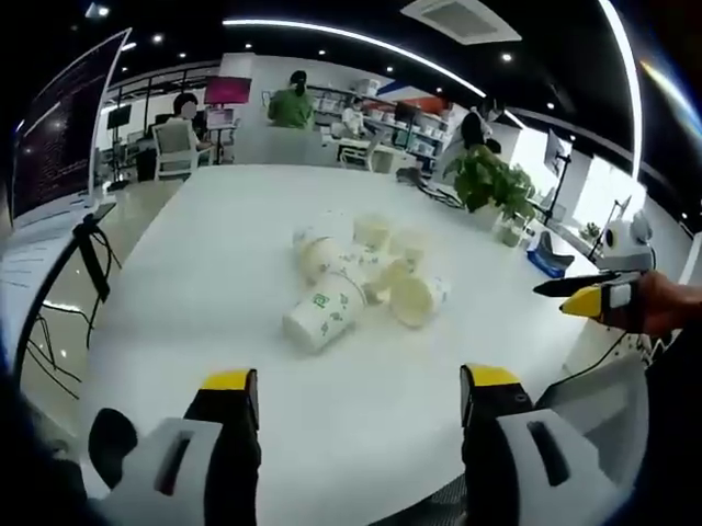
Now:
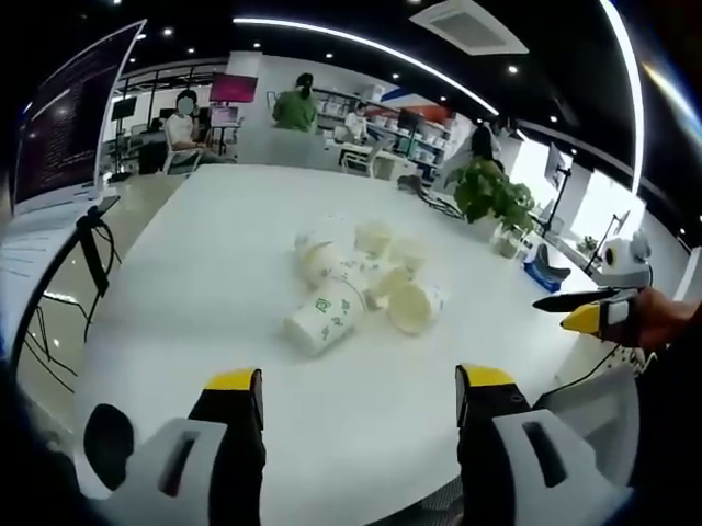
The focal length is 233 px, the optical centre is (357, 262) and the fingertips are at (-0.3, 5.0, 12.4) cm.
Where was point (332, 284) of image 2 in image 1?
[331, 279]
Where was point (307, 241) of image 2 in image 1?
[305, 237]
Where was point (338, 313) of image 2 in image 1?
[337, 309]
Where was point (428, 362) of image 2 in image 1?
[431, 355]
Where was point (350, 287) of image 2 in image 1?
[349, 282]
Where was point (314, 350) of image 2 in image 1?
[313, 347]
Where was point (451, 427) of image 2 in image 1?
[455, 421]
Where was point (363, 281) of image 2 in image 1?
[362, 274]
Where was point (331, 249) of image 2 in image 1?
[329, 243]
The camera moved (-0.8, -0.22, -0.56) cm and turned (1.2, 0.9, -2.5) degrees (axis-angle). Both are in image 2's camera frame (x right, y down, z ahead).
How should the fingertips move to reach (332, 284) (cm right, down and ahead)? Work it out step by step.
Same point in image 1: (331, 279)
Lens distortion: small
Corrected for the turn = (331, 279) rotated by (-1.2, -0.9, 2.5) degrees = (326, 283)
Disparity in x = 326 − 332 = -6 px, too small to triangulate
Depth by eye ≈ 28.4 cm
Right of the camera = (x − centre x) × depth ÷ focal length = (332 − 357) × 28.4 ÷ 233 = -3.0 cm
Down from the camera = (y − centre y) × depth ÷ focal length = (284 − 262) × 28.4 ÷ 233 = 2.7 cm
From the fingertips = (right, down, depth) − fingertips = (-3.0, 2.7, 28.4) − (-0.3, 5.0, 12.4) = (-2.7, -2.3, 16.0) cm
Between the fingers? no
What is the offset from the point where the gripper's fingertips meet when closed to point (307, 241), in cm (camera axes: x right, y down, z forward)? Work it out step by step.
Same point in image 1: (305, 237)
Lens distortion: small
Corrected for the turn = (305, 237) rotated by (-1.2, -0.9, 2.5) degrees = (302, 240)
Disparity in x = 302 − 307 = -5 px, too small to triangulate
Depth by eye ≈ 35.7 cm
Right of the camera = (x − centre x) × depth ÷ focal length = (307 − 357) × 35.7 ÷ 233 = -7.7 cm
Down from the camera = (y − centre y) × depth ÷ focal length = (241 − 262) × 35.7 ÷ 233 = -3.2 cm
From the fingertips = (right, down, depth) − fingertips = (-7.7, -3.2, 35.7) − (-0.3, 5.0, 12.4) = (-7.4, -8.2, 23.3) cm
Between the fingers? no
